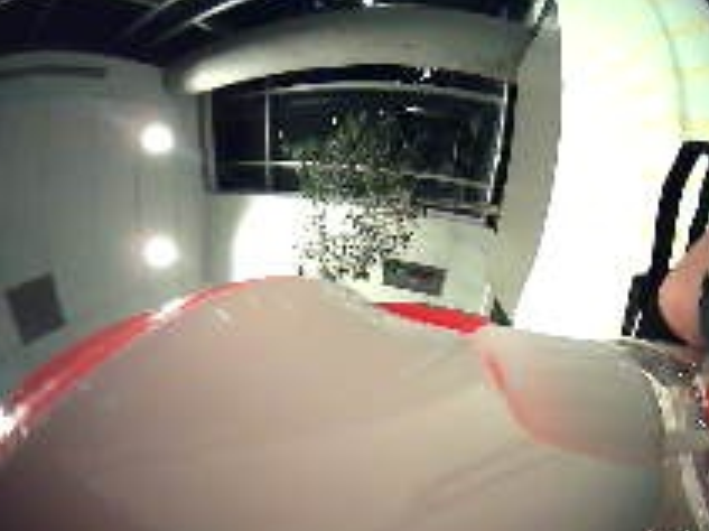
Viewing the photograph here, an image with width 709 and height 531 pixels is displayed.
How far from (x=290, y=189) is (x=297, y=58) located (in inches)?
62.65

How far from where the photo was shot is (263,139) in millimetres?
3154

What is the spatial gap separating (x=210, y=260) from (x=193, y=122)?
2.008m

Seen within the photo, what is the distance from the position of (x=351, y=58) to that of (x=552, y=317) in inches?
95.53

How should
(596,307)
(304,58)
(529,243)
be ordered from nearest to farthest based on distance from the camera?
(596,307) → (529,243) → (304,58)

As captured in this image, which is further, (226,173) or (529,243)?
(226,173)

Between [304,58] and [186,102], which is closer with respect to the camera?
[304,58]

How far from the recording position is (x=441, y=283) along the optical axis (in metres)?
2.656

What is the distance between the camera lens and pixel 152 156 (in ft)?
8.443

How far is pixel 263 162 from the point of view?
126.29 inches

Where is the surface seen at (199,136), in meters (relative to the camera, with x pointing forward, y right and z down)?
(3.141, -2.157, -1.854)

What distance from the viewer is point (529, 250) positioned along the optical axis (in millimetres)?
551

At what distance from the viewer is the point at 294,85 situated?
9.115 ft

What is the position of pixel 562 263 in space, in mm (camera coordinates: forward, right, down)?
(382, 370, -11)

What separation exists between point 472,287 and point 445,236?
1.989ft

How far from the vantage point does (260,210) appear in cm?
324.9

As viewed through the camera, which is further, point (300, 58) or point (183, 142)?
point (183, 142)

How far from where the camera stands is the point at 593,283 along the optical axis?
28.3cm

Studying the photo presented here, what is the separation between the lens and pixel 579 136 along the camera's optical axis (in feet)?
1.133

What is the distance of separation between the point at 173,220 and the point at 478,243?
12.255ft

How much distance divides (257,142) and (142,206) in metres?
1.652

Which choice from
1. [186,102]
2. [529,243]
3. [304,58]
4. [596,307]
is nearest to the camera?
[596,307]

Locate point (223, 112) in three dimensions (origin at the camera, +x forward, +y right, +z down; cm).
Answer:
(320.7, -186.6, -221.9)
